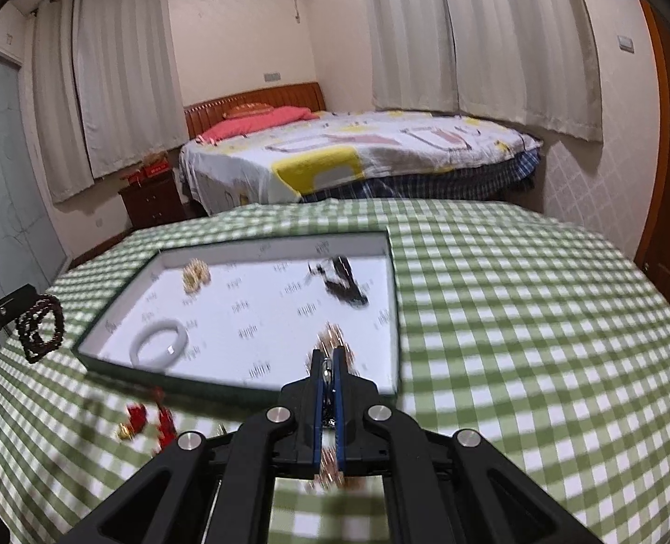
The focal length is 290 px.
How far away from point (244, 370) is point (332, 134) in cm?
90.0

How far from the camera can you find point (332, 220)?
16.54 inches

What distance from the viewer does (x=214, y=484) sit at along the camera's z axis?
0.193ft

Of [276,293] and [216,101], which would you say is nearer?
[276,293]

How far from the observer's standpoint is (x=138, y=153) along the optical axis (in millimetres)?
1835

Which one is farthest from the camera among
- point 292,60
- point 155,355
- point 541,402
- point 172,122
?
point 292,60

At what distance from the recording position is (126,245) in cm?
51.1

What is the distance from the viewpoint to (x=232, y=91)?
7.089ft

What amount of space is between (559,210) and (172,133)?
2826 mm

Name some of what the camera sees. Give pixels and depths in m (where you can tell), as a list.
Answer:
- white-lined tray (197, 375)
- white bangle (161, 343)
- green checked cloth (522, 341): 0.205 m
- bracelet (39, 327)

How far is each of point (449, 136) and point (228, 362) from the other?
109.2cm

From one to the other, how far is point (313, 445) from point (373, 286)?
0.229 m

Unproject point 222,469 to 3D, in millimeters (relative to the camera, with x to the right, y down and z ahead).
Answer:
(-31, 55, 61)

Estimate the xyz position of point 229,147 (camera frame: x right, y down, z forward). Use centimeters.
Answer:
(-47.3, -57.6, 115.7)

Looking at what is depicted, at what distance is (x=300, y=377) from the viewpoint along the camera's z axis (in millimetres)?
208

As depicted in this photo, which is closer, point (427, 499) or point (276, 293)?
point (427, 499)

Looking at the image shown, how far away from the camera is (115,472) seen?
130 millimetres

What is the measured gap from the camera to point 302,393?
9.0cm
